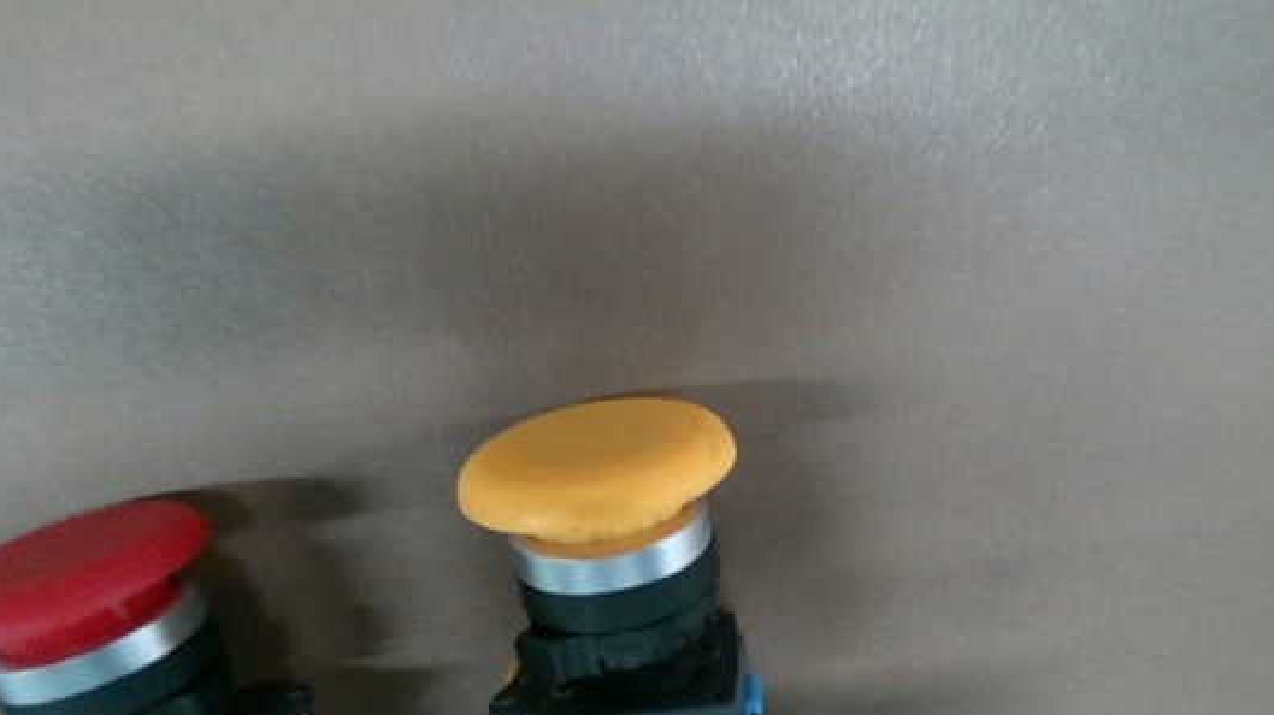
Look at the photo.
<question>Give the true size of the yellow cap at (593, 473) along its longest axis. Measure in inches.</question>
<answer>It measures roughly 1.6 in.</answer>
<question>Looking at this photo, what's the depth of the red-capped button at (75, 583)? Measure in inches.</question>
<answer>Looks like 5.4 in.</answer>
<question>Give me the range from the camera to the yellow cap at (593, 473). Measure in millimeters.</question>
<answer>Maybe 133 mm.</answer>
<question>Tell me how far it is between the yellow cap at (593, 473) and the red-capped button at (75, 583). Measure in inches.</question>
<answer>3.1 in</answer>
